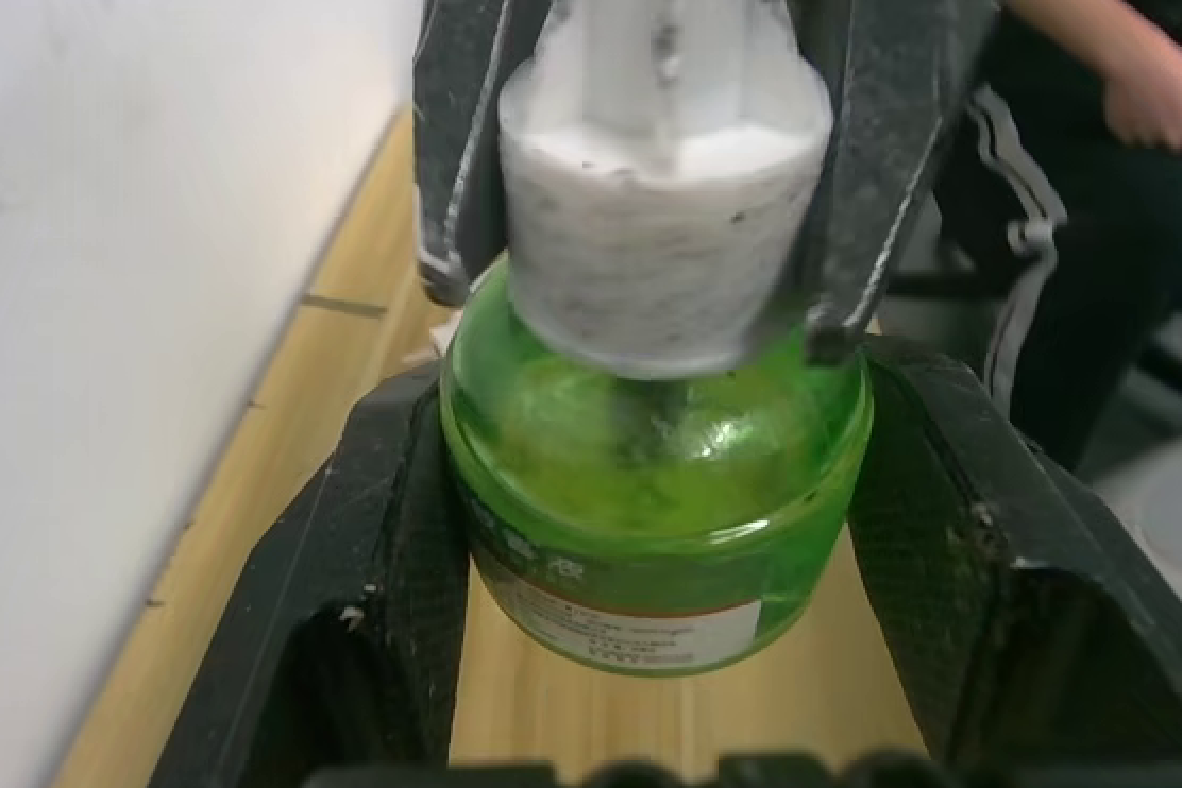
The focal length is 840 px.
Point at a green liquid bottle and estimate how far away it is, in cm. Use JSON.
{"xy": [655, 521], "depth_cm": 6.7}
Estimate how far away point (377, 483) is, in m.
0.070
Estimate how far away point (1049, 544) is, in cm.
6.1
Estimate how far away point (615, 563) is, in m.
0.068
